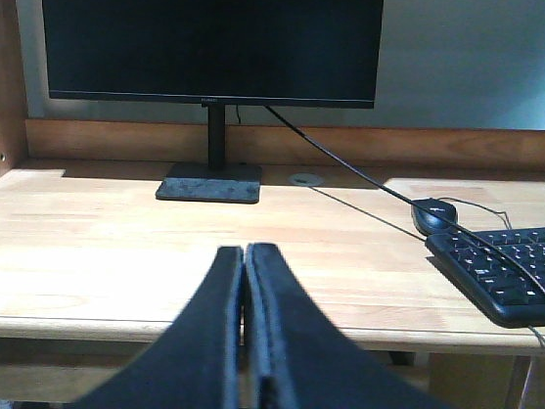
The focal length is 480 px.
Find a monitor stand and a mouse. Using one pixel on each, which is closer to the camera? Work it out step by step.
Monitor stand: at (209, 185), depth ≈ 85.8 cm
Mouse: at (432, 220), depth ≈ 71.2 cm
Comparison: 71.2 < 85.8
Answer: mouse
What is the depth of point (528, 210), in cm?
81.0
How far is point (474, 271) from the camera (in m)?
0.561
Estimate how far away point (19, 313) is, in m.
0.509
